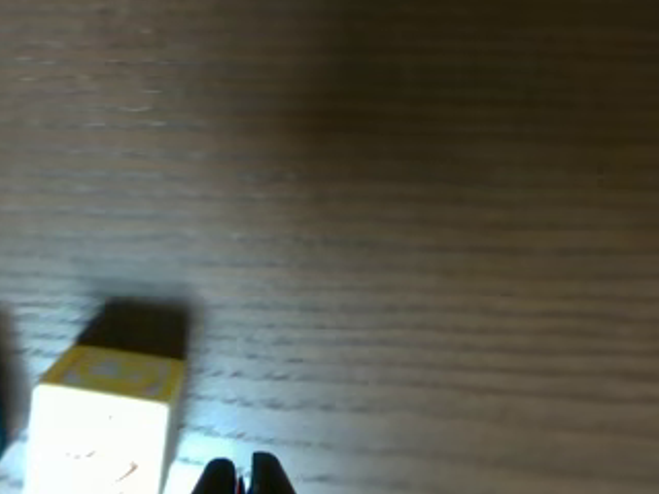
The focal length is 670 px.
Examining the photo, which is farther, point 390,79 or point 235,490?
point 390,79

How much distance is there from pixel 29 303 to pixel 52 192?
2.9 cm

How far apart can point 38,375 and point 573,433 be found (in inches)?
5.48

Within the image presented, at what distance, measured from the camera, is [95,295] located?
0.163 meters

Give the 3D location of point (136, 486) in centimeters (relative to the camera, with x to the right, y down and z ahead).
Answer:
(-4.2, 5.3, 14.1)

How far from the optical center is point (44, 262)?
0.527 ft

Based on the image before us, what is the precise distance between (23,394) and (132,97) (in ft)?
0.269

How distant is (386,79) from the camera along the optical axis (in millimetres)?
163

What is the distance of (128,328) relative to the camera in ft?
0.542

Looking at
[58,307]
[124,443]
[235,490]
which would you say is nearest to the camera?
[235,490]

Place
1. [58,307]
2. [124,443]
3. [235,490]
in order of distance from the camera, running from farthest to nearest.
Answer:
[58,307], [124,443], [235,490]

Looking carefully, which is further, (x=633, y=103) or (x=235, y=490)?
(x=633, y=103)

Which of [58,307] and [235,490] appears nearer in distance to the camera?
[235,490]

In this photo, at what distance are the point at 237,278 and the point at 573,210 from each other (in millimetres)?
83

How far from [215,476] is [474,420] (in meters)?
0.108

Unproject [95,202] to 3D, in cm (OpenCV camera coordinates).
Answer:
(-5.8, -1.1, 16.0)

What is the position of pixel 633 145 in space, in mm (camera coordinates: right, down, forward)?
(71, -24, 171)

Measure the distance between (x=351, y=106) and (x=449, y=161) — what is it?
0.090 ft

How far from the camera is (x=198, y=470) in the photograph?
17.2cm

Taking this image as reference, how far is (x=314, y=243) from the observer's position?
0.548 ft

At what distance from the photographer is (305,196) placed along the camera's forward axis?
165 mm

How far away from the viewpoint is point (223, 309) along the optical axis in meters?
0.167

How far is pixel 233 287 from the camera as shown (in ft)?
0.546
